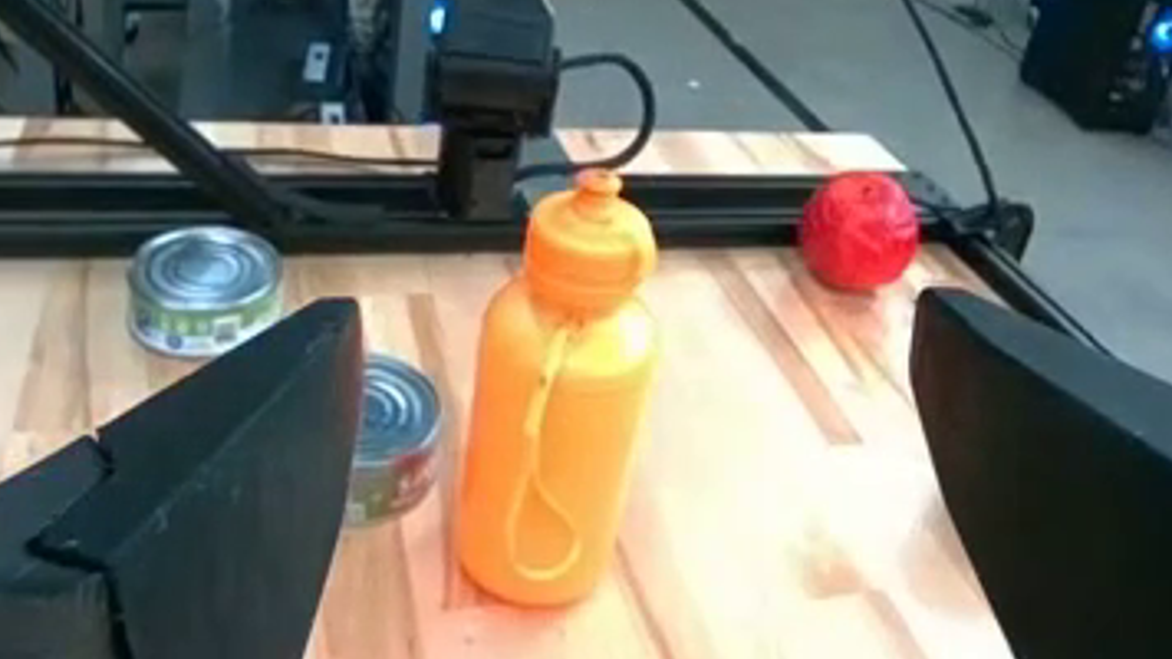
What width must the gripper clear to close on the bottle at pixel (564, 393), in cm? ~7.2 centimetres
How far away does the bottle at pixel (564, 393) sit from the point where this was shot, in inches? ~16.0 inches
